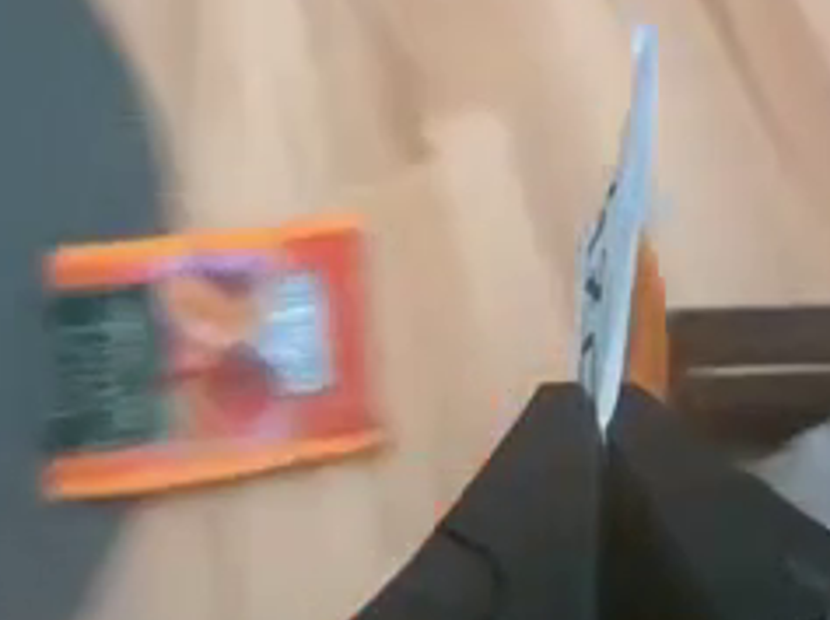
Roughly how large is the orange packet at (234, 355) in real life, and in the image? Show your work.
Actual size: about 7.4 cm
Endpoints: (59, 375), (366, 341)
Apparent size = sqrt((366 - 59)^2 + (375 - 341)^2) = 309 px
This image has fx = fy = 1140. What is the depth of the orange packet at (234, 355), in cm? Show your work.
Distance = focal length * actual size / apparent size = 1140 * 7.4 / 309 = 27.3 cm
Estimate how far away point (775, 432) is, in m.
0.23
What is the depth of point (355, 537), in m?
0.26
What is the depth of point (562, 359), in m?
0.28
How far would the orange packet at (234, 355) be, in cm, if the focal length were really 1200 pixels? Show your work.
Distance = focal length * actual size / apparent size = 1200 * 7.4 / 309 = 28.7 cm
